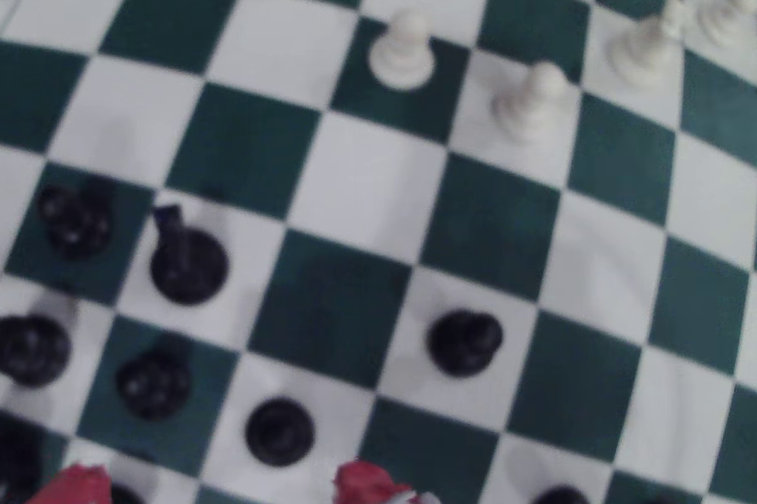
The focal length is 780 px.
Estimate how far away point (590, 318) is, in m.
0.20
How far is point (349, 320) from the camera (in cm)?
20.7
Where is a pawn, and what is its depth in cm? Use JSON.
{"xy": [280, 431], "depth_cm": 18.0}
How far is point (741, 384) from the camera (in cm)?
20.0
